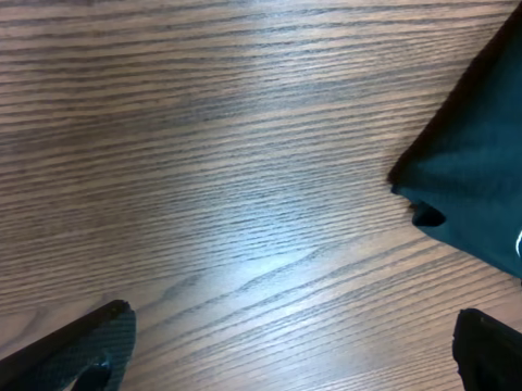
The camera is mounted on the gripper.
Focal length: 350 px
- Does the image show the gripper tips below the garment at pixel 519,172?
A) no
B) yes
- B
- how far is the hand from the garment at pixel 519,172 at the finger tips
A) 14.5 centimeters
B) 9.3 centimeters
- A
